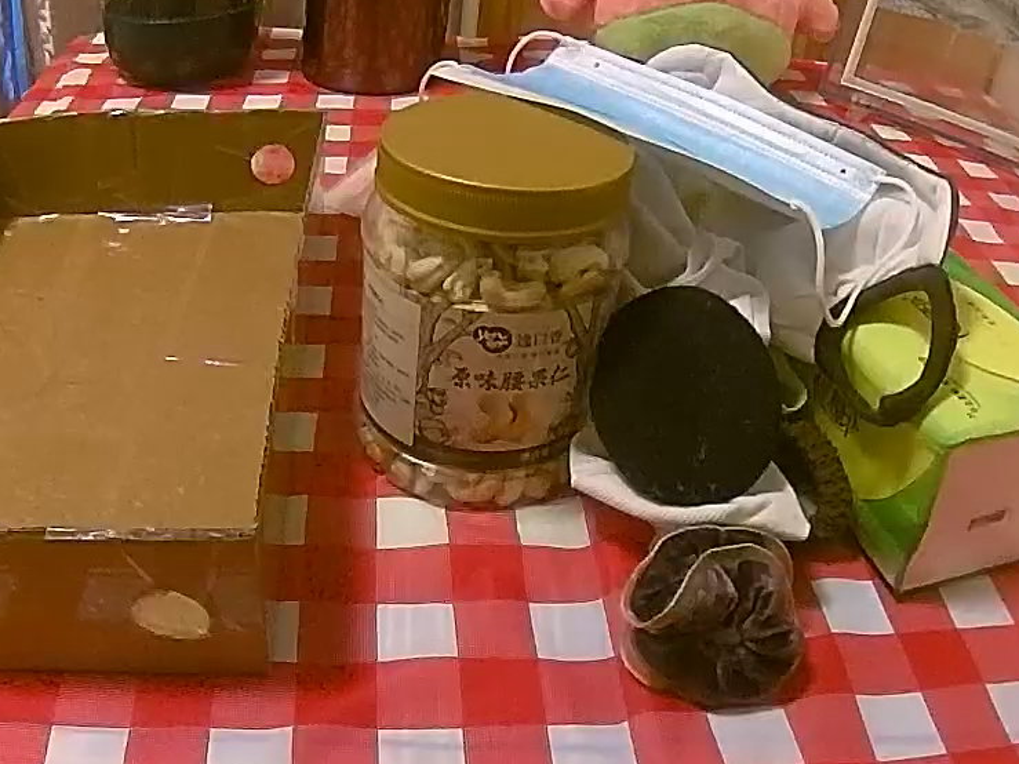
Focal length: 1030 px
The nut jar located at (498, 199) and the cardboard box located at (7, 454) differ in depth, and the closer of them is the nut jar.
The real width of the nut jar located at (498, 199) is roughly 88 mm.
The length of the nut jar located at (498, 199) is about 157 mm.
